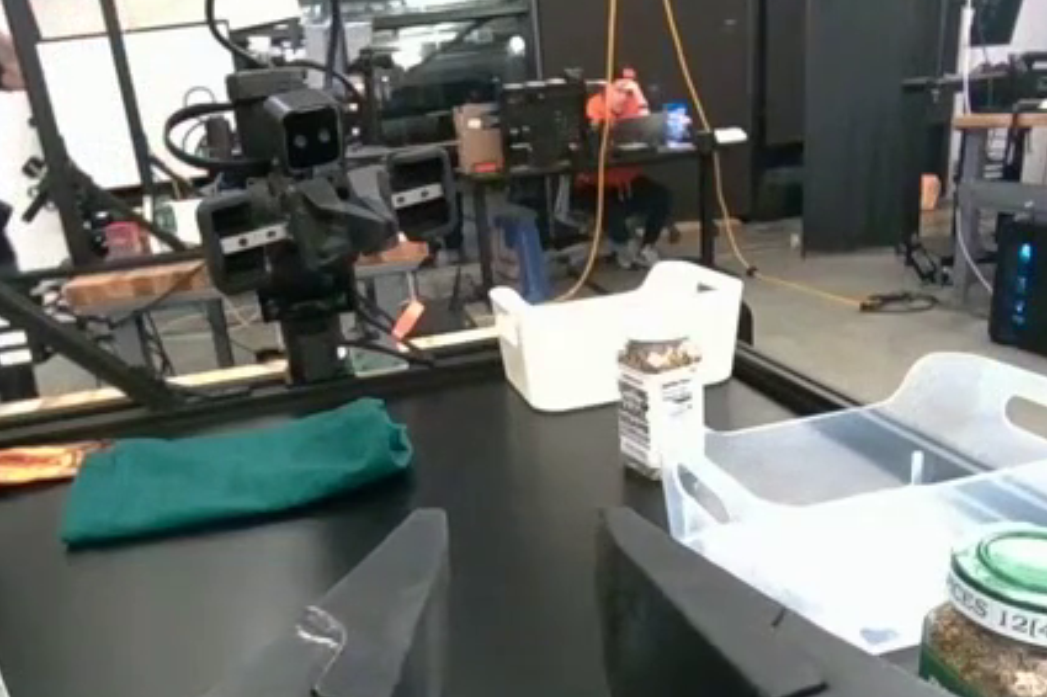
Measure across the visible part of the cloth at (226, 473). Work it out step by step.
Physical span ~ 24.7 cm
Edges: (68, 501), (408, 441)
Span in the image = sqrt((408 - 68)**2 + (501 - 441)**2) = 345 px
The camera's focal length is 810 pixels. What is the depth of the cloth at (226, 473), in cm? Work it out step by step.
Distance from the camera = focal length * physical span / span in the image = 810 * 24.7 / 345 = 58.0 cm
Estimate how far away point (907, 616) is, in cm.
34.1
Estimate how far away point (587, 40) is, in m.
3.987
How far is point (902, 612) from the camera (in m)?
0.338
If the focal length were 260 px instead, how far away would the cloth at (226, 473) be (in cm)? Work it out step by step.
Distance from the camera = focal length * physical span / span in the image = 260 * 24.7 / 345 = 18.6 cm
